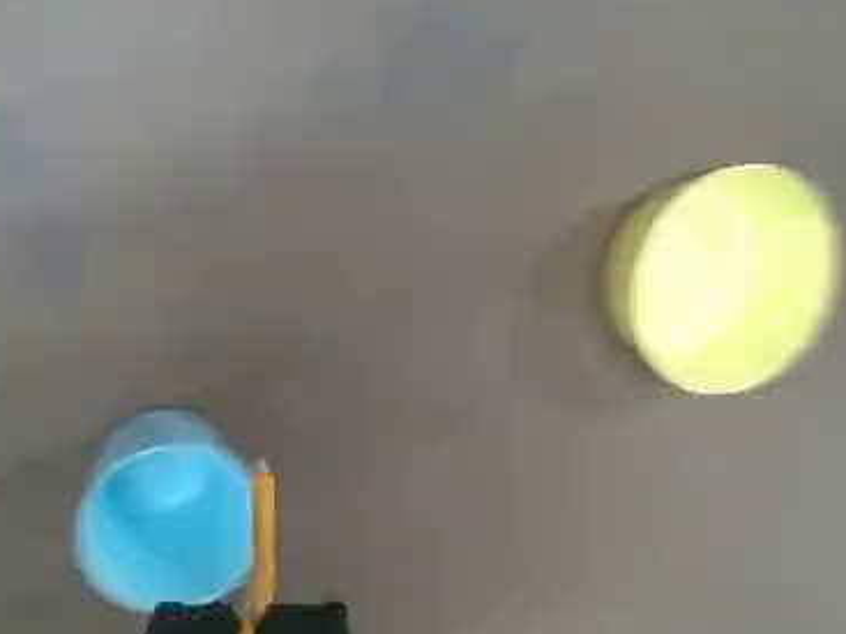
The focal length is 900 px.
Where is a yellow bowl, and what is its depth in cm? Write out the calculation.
Pixel: (724, 263)
Edges: (607, 278), (837, 278)
Apparent size = 837 - 607 = 230 px
Physical size: about 12.0 cm
Depth = focal length * physical size / apparent size = 900 * 12.0 / 230 = 47.0 cm
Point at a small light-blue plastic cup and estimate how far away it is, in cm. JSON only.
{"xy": [167, 501], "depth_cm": 44.9}
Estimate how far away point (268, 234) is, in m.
0.434
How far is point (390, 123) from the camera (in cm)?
43.5
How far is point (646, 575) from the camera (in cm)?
54.3
